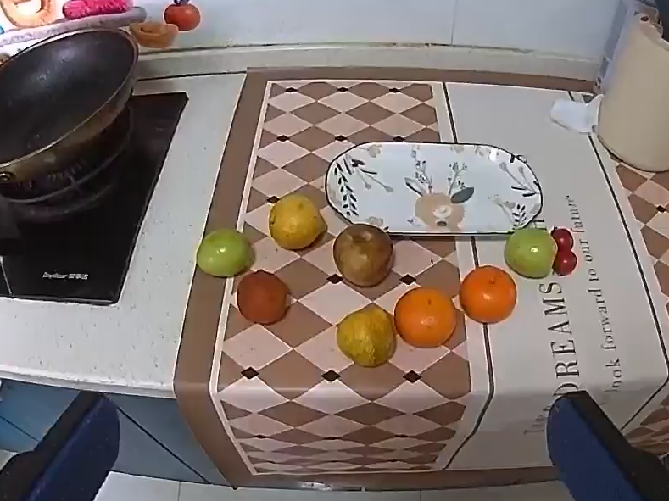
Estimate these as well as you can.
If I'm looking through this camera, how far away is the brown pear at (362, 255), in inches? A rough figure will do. Its depth is about 22 inches.
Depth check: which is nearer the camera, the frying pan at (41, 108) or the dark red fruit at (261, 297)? Closer: the dark red fruit
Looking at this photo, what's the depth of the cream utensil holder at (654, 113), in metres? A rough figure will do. Depth: 0.61 metres.
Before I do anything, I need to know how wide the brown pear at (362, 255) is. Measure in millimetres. 65 millimetres, roughly.
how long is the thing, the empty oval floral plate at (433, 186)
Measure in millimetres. I'd say 280 millimetres.
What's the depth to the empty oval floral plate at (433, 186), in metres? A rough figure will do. 0.66 metres.
